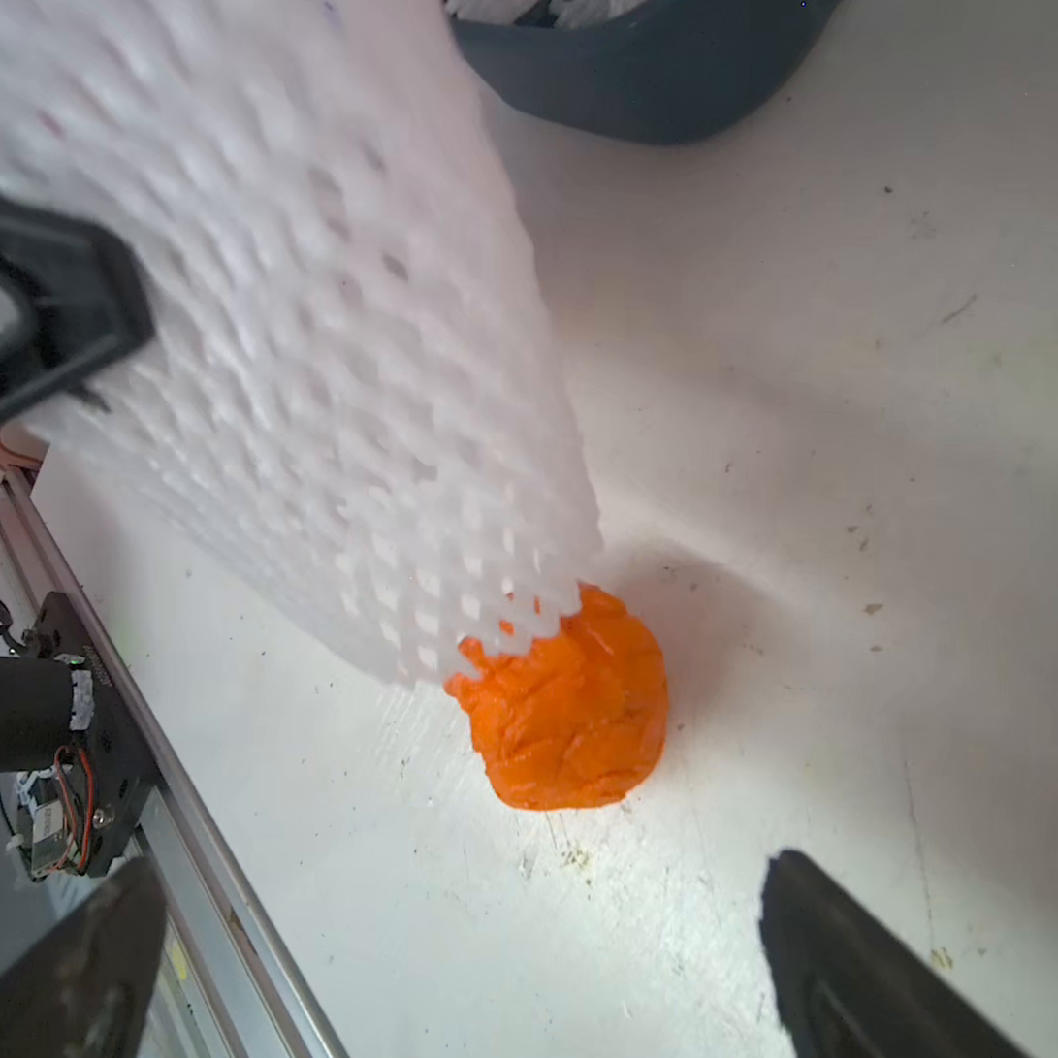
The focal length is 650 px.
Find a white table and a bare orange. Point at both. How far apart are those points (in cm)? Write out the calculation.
White table: at (880, 392), depth ~ 18.1 cm
Bare orange: at (562, 714), depth ~ 15.5 cm
Difference across the image ~ 12.0 cm
Depth difference = 18.1 - 15.5 = 2.6 cm
Total distance = sqrt(difference across the image**2 + depth difference**2) = sqrt(12.0**2 + 2.6**2) = 12.3 cm
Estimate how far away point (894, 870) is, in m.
0.158
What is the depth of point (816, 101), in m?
0.210
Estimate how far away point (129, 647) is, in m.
0.407
